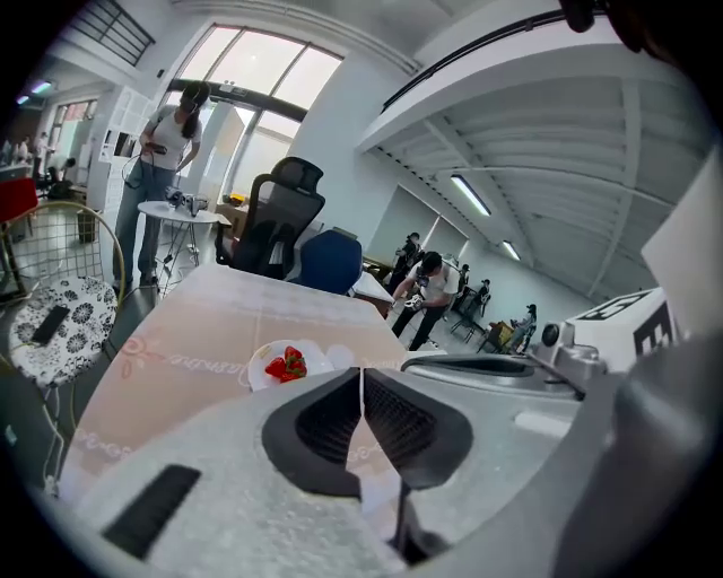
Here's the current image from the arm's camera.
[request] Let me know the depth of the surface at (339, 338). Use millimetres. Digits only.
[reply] 417
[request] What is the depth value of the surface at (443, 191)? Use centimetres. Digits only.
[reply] 366.9
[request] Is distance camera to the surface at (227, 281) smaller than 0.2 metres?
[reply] Nope.
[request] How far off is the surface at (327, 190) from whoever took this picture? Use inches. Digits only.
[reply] 124.2
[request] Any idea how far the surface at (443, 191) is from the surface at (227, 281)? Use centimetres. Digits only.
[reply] 465.7
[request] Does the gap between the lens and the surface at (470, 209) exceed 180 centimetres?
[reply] Yep.
